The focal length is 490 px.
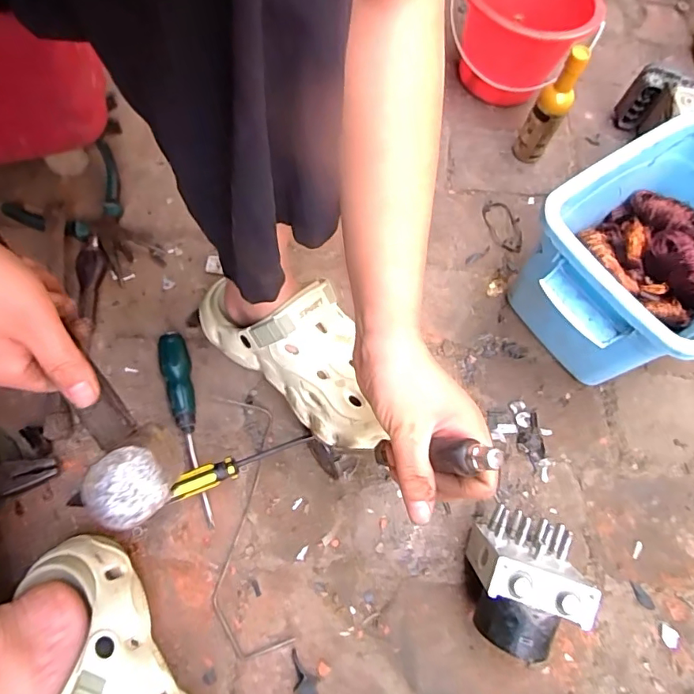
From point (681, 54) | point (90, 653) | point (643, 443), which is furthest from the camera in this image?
point (681, 54)

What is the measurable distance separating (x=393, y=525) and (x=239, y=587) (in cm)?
15.7

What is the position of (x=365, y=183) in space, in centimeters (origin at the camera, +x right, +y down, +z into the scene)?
(1.2, -10.5, 31.6)

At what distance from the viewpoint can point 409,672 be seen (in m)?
0.433

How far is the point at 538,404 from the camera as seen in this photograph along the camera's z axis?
548 mm

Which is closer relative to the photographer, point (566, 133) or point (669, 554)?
point (669, 554)

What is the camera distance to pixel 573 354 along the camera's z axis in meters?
0.537

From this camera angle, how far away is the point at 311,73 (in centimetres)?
24.9

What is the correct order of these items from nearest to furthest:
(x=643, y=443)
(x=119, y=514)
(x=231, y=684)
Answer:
(x=119, y=514)
(x=231, y=684)
(x=643, y=443)

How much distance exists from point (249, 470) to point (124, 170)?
41.5cm

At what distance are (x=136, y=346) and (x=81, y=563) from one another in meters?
0.228

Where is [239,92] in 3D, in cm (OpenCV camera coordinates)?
(-5.0, -11.8, 22.7)

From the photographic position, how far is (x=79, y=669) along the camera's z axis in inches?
13.34

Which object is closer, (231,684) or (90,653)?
(90,653)

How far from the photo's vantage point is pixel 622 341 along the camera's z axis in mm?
461

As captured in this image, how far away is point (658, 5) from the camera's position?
0.874 metres

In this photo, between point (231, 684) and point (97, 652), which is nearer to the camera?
point (97, 652)

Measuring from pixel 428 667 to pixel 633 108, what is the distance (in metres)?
0.756

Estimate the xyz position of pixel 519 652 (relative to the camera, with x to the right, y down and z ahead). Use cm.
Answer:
(13.9, 24.6, 39.5)

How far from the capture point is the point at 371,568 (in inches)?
18.66

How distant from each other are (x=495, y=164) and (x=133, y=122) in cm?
49.6

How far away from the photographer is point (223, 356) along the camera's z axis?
0.541m

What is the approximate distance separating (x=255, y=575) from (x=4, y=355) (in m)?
0.298
